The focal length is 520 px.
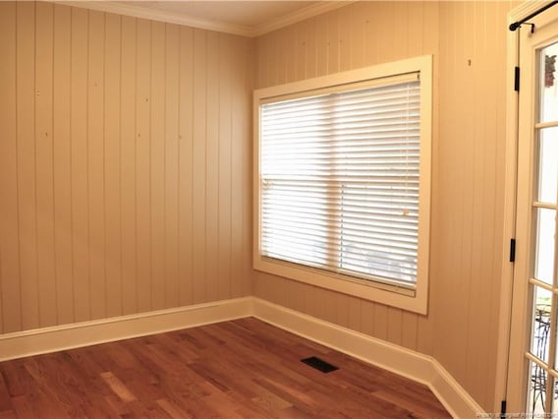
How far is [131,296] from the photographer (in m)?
4.48

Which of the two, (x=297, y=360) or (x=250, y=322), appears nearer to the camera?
(x=297, y=360)

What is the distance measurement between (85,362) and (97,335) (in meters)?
0.45

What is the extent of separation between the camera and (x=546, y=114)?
2.23 meters

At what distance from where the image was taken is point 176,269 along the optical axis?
472 centimetres

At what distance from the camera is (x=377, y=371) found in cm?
375

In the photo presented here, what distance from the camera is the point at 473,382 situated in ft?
9.44

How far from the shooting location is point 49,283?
408 cm

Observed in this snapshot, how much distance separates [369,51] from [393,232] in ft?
4.41

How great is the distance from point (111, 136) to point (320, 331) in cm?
239

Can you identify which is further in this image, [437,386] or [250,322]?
[250,322]

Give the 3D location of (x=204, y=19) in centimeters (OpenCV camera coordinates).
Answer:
(-66, -170, 466)

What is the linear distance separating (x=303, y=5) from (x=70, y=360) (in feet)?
11.0

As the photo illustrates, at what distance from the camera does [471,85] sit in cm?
294

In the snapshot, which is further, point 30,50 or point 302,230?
point 302,230

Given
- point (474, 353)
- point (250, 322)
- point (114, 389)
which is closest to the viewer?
point (474, 353)

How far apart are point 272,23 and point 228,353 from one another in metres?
2.92

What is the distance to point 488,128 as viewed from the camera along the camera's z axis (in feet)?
8.95

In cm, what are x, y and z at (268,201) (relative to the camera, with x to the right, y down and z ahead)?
(-10, -8, 498)

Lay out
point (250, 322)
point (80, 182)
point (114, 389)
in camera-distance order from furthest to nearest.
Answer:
point (250, 322)
point (80, 182)
point (114, 389)

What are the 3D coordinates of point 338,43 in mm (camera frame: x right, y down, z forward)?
(470, -1312, 4145)

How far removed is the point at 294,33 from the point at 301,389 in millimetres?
2956

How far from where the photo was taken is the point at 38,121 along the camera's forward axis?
398 centimetres
